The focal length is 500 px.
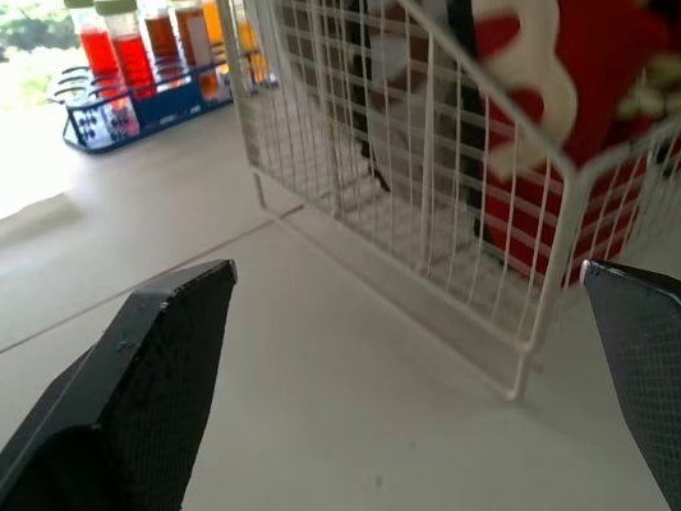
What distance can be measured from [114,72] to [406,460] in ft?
1.467

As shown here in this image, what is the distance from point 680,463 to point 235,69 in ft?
0.869

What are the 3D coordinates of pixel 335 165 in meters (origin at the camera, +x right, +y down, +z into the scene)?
(-0.003, -0.049, 0.272)

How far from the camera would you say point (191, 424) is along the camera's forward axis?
78 mm

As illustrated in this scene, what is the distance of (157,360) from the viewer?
0.068 metres

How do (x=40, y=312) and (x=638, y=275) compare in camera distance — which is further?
(x=40, y=312)

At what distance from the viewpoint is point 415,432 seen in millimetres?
199

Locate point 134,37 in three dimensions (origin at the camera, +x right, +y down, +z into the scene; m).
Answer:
(-0.186, -0.197, 0.452)

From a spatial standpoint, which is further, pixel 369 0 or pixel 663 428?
pixel 369 0

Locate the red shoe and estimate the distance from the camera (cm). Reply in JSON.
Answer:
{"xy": [553, 60], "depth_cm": 13.9}

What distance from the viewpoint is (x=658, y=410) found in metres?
0.074

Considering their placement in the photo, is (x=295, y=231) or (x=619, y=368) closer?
(x=619, y=368)

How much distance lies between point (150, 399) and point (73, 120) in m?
0.479

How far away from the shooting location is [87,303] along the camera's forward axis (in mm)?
281

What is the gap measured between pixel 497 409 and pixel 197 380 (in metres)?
0.156

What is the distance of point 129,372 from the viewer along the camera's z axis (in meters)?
0.063

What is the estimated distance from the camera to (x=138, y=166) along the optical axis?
1.379 ft

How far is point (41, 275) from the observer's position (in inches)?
12.03
